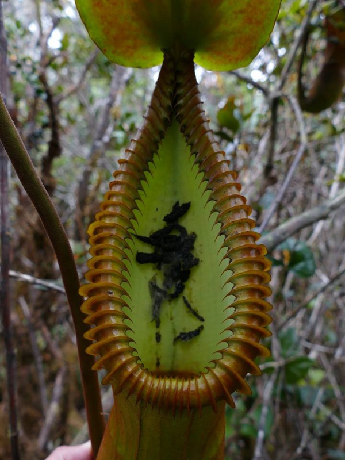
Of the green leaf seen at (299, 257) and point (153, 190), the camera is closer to point (153, 190).
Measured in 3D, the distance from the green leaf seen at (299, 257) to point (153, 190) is 0.241 m.
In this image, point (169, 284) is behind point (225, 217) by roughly 0.039 m.
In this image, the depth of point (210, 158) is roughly 0.261 m.
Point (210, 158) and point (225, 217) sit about 0.032 m from each other.
